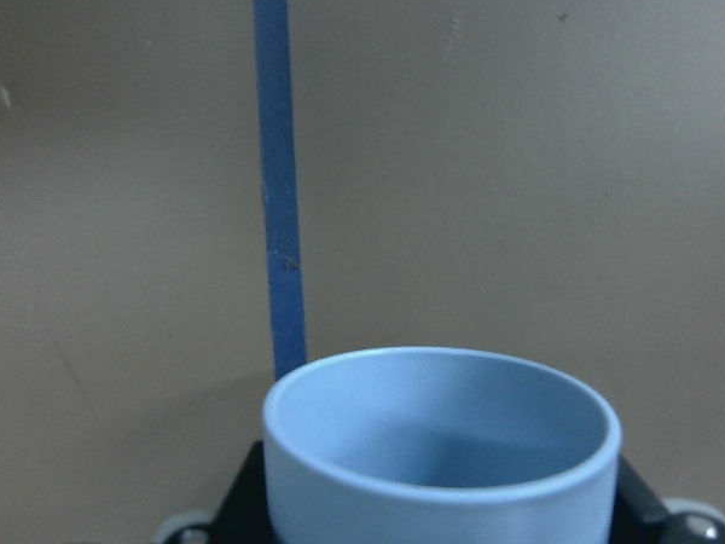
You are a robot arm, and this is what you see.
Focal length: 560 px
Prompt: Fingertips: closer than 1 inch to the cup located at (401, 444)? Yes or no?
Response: Yes.

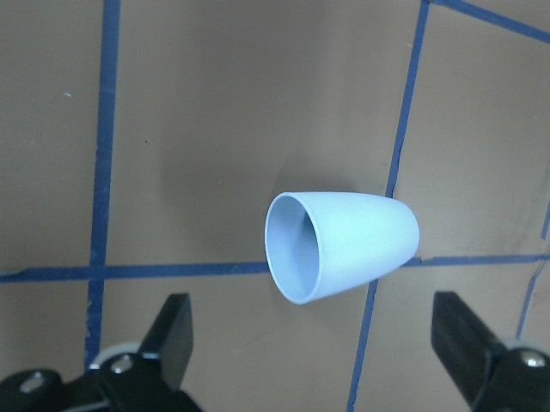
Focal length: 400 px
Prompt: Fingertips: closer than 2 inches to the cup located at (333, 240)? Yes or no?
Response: No.

